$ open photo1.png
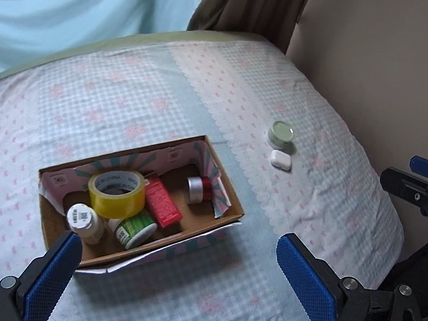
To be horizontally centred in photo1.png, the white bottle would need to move right.
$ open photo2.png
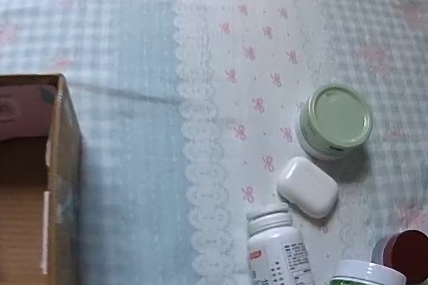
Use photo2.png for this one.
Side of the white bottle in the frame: right.
